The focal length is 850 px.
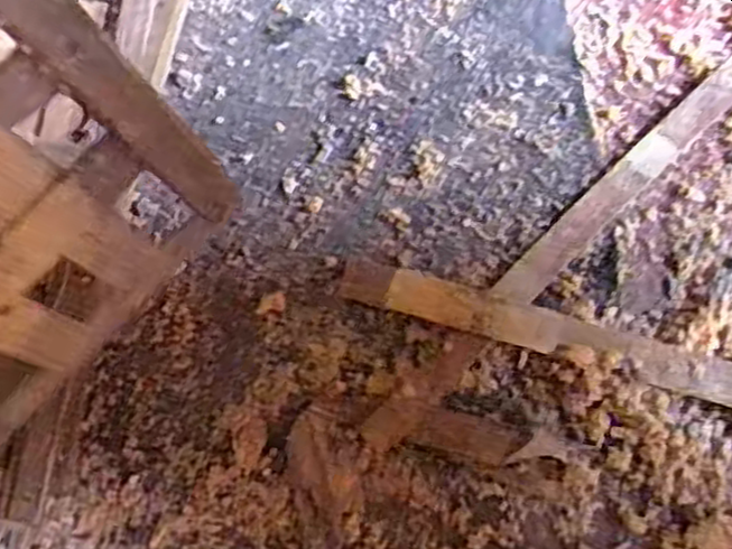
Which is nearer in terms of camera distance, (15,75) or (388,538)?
(15,75)

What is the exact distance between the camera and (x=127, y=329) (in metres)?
0.59

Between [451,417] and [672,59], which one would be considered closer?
[451,417]

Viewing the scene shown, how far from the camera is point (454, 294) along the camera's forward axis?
600 mm

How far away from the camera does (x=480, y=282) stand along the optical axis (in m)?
0.60

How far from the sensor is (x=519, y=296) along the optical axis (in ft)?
1.97

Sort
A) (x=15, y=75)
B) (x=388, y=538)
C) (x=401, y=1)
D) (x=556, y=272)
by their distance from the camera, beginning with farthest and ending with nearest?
1. (x=401, y=1)
2. (x=556, y=272)
3. (x=388, y=538)
4. (x=15, y=75)

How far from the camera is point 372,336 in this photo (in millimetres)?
591

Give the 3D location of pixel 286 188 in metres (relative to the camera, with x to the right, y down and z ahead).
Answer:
(-0.058, -0.063, 0.625)

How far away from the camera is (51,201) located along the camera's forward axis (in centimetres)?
38.4

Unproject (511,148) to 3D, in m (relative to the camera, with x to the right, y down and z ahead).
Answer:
(0.109, -0.095, 0.644)

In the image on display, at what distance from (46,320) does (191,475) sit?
0.17 m

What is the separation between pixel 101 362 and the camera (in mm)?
578

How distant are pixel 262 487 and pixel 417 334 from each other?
14.6cm

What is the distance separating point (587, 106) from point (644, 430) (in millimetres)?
252

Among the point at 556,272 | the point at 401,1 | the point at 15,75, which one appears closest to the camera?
the point at 15,75

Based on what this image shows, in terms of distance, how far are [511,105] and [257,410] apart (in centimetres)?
30.0

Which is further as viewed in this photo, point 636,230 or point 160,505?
point 636,230

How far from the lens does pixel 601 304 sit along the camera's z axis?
1.997 feet

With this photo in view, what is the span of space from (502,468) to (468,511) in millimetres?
36

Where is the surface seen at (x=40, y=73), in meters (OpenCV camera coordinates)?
(-0.126, -0.078, 0.328)

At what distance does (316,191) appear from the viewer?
24.59 inches

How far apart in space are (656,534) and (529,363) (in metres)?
0.14
